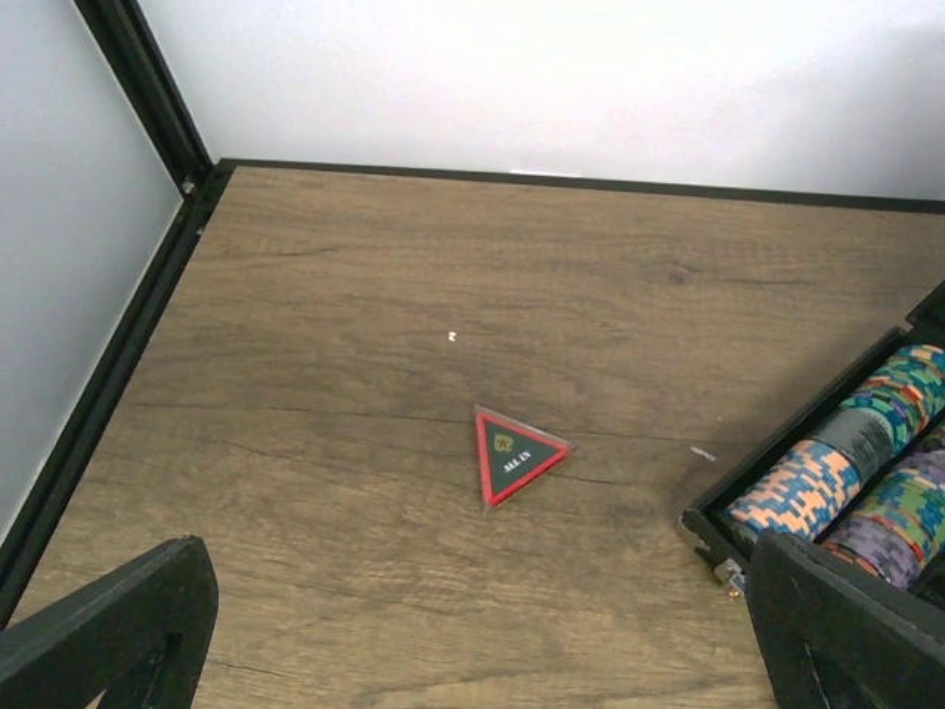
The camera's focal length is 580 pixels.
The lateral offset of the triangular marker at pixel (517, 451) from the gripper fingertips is 2.3 centimeters right.
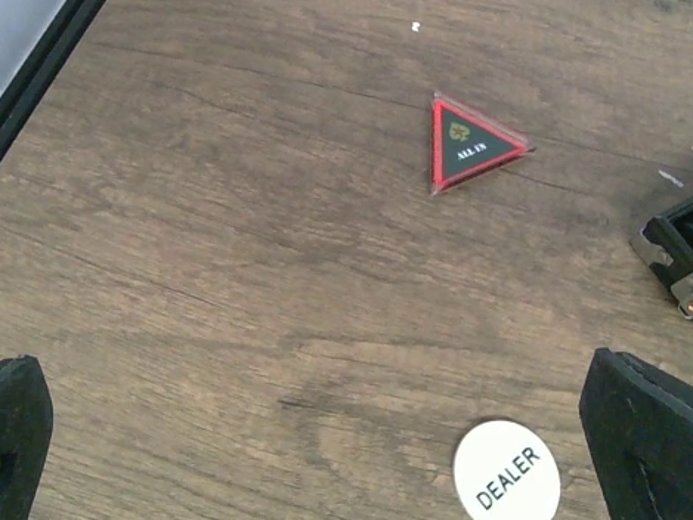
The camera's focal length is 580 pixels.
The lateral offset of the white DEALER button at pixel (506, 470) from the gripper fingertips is 8.7 centimeters right.
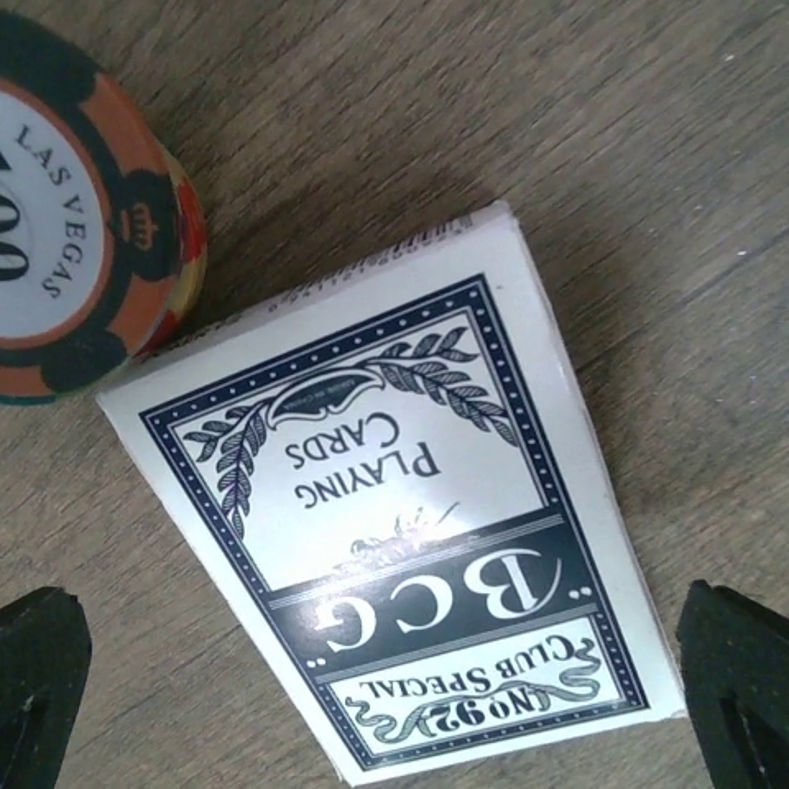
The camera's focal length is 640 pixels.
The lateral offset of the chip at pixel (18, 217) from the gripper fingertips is 3.8 centimeters left.
